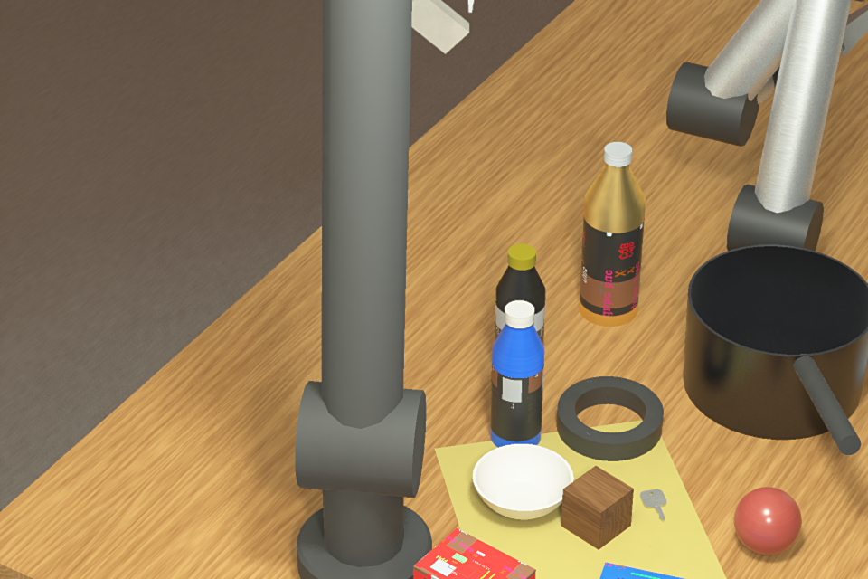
<question>Could you estimate how far pixel (x=455, y=16) is from the camera? Report lengths in meters. Roughly is fine. Tell me briefly.</question>
<answer>It's roughly 2.3 m from the lens.</answer>
<question>Could you estimate how far the bottle at (x=612, y=242) is from the camera? Report lengths in meters. Roughly is fine. Tell me briefly.</question>
<answer>It's roughly 2.3 m from the lens.</answer>
<question>Could you estimate how far the pot at (x=778, y=319) is from the camera? Report lengths in meters. Roughly is fine. Tell me briefly.</question>
<answer>It's roughly 2.4 m from the lens.</answer>
<question>Could you estimate how far the bowl at (x=522, y=480) is from the camera? Report lengths in meters. Roughly is fine. Tell me briefly.</question>
<answer>It's roughly 2.2 m from the lens.</answer>
<question>Could you estimate how far pixel (x=745, y=473) is from the camera? Report lengths in meters. Roughly is fine. Tell me briefly.</question>
<answer>It's roughly 2.2 m from the lens.</answer>
<question>Could you estimate how far pixel (x=740, y=242) is from the camera? Report lengths in meters. Roughly is fine. Tell me briefly.</question>
<answer>It's roughly 2.4 m from the lens.</answer>
<question>Looking at this photo, what's the depth of pixel (x=732, y=116)? Report lengths in meters. Roughly is fine. Tell me briefly.</question>
<answer>I'd say 2.4 m.</answer>
